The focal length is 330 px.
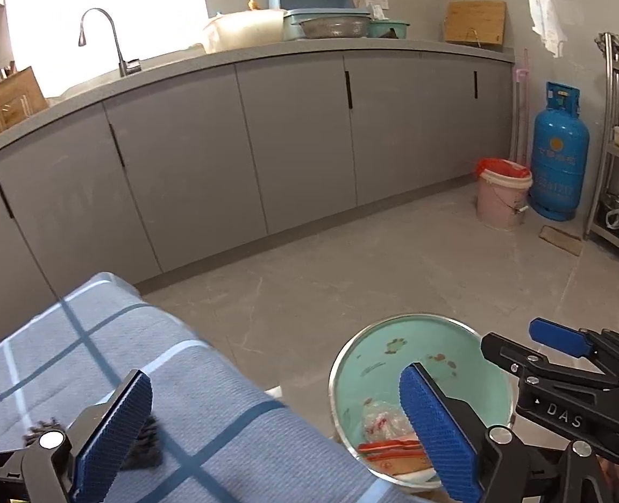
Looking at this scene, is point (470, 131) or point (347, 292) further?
point (470, 131)

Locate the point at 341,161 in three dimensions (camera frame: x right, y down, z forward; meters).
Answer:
(0.128, -0.354, 1.270)

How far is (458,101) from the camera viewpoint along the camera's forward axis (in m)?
1.403

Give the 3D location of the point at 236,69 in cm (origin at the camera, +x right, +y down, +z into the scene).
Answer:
(-21.6, -58.8, 93.4)

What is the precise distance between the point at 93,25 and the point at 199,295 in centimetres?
131.4

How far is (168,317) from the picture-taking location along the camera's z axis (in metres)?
0.335

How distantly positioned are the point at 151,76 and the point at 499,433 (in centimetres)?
107.3

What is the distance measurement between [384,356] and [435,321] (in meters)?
0.090

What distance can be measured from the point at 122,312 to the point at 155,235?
0.807 metres

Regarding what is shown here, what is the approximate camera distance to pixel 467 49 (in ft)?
4.191

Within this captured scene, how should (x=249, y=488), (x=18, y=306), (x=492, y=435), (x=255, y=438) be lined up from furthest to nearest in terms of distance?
(x=18, y=306) > (x=255, y=438) > (x=249, y=488) > (x=492, y=435)

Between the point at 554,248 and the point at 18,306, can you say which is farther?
the point at 554,248

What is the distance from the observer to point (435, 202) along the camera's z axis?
1.565m

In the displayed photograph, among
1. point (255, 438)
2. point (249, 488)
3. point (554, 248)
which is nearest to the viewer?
point (249, 488)

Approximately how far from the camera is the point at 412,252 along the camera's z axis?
4.054 ft

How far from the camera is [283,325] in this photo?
983mm

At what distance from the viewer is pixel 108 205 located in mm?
928

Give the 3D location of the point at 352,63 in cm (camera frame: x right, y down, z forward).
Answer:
(17.6, -70.0, 109.4)

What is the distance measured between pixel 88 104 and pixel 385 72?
1.068m

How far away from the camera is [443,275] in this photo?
1.103 metres

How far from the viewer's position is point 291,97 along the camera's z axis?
1.060 metres

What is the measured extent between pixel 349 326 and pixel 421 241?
1.781 feet

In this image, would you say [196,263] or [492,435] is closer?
[492,435]
